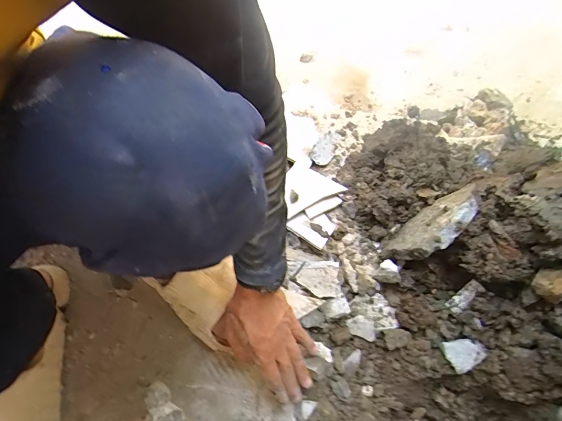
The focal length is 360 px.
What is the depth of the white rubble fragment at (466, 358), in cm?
58.6
